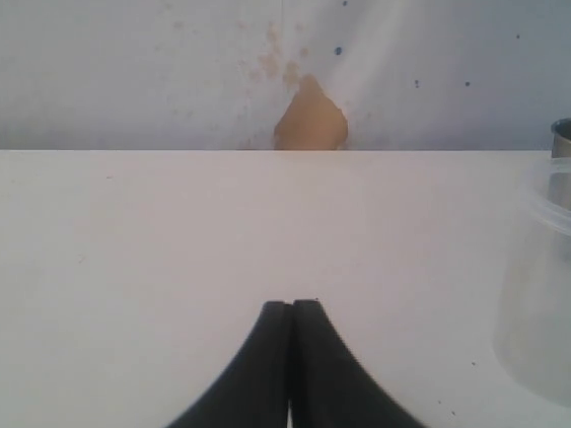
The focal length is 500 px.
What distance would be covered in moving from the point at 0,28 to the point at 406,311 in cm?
58.7

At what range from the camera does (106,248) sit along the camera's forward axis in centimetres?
48.3

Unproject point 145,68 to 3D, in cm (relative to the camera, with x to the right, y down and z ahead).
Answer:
(-18.3, -19.1, 64.9)

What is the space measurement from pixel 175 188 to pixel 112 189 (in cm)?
7.4

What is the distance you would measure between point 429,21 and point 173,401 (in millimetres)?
518

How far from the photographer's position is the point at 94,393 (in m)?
0.348

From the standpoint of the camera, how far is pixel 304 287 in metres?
0.432

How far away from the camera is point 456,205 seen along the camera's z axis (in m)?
0.555

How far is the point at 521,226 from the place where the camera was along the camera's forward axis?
488mm

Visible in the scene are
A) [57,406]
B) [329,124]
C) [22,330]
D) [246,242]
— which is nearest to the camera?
[57,406]

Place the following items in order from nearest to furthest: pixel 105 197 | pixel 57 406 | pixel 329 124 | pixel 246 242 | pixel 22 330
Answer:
pixel 57 406
pixel 22 330
pixel 246 242
pixel 105 197
pixel 329 124

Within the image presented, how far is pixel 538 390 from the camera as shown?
13.68 inches

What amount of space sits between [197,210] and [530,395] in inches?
13.89

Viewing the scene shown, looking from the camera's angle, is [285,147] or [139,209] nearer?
[139,209]

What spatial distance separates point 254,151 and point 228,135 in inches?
1.75

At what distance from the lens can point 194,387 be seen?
0.346 metres

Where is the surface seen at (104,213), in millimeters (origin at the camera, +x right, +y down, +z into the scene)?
(-194, -1, 539)

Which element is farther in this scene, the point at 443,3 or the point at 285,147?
the point at 285,147

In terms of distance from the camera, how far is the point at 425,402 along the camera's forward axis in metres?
0.339

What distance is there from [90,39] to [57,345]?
40.6 cm

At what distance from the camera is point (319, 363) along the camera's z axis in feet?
0.297

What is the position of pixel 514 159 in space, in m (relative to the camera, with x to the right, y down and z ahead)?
(0.300, -0.071, 0.658)

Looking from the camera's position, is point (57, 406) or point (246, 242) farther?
point (246, 242)
